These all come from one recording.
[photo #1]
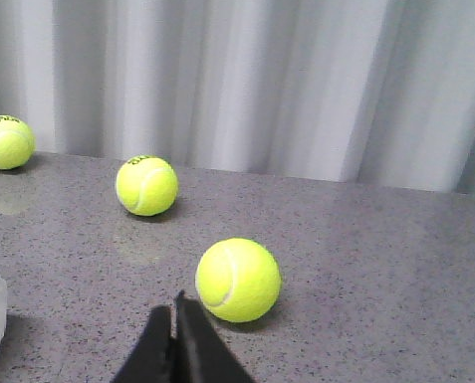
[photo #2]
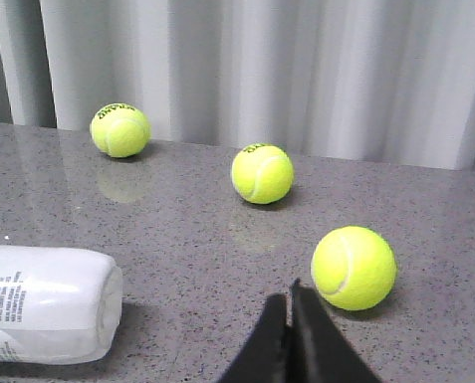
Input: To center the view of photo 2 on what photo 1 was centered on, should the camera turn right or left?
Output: right
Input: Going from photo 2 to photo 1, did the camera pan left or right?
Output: right
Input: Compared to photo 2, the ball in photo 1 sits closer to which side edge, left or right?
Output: left
